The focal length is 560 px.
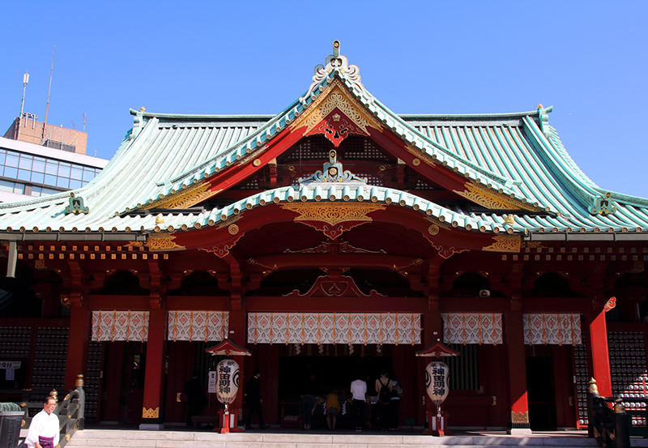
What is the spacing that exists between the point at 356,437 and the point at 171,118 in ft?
38.9

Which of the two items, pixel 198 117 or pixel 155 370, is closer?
pixel 155 370

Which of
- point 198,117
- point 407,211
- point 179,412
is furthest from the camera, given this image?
point 198,117

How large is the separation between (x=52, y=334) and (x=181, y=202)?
15.7ft

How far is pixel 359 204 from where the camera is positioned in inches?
381

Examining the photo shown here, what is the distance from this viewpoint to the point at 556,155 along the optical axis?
1445 cm

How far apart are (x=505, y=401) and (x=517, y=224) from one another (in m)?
3.91

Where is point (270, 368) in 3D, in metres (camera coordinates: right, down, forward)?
(-1.19, 3.20, 12.37)

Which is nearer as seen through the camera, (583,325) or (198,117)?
(583,325)

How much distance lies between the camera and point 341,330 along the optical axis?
11.1 m

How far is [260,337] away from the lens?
11.2 meters

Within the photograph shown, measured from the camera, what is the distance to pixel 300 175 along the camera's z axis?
12.2 meters

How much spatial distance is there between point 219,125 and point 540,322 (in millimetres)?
11062

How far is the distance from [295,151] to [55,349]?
715 cm

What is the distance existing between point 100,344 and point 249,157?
18.3 ft

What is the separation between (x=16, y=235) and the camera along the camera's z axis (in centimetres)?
993

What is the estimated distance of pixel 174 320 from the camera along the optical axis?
1128cm

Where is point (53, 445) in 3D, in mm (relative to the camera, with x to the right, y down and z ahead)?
(-3857, 3148, 7941)

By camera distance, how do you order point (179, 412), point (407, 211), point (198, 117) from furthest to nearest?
point (198, 117) > point (179, 412) > point (407, 211)

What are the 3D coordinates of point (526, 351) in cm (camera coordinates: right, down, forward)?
(449, 281, 1234)

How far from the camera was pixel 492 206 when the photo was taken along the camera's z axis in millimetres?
11109

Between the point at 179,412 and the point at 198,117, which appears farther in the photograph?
the point at 198,117

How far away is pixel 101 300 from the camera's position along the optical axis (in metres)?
11.3
